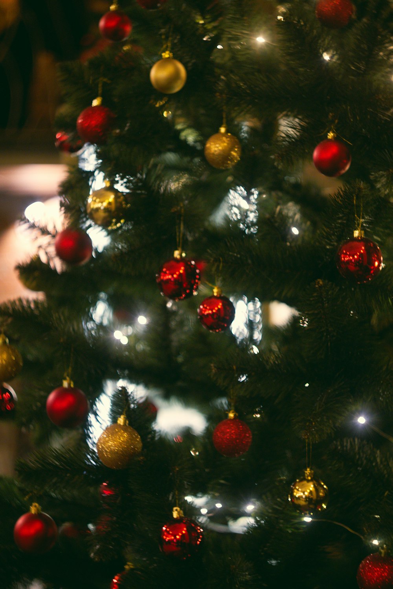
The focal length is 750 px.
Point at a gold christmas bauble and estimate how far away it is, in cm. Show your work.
Location: (118, 445)
Edges: (109, 467), (128, 422)
Apparent size = sqrt((128 - 109)**2 + (467 - 422)**2) = 49 px
True size ~ 6.5 cm
Depth = focal length * true size / apparent size = 750 * 6.5 / 49 = 99.5 cm
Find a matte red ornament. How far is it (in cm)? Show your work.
Location: (67, 406)
Edges: (64, 380), (69, 427)
Apparent size = sqrt((69 - 64)**2 + (427 - 380)**2) = 47 px
True size ~ 6.7 cm
Depth = focal length * true size / apparent size = 750 * 6.7 / 47 = 106.9 cm
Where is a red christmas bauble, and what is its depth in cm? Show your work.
Location: (35, 532)
Edges: (35, 553), (36, 503)
Apparent size = sqrt((36 - 35)**2 + (553 - 503)**2) = 50 px
True size ~ 6.8 cm
Depth = focal length * true size / apparent size = 750 * 6.8 / 50 = 102.0 cm
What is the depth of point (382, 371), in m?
0.956
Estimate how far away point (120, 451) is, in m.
0.979
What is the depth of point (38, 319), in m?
1.148
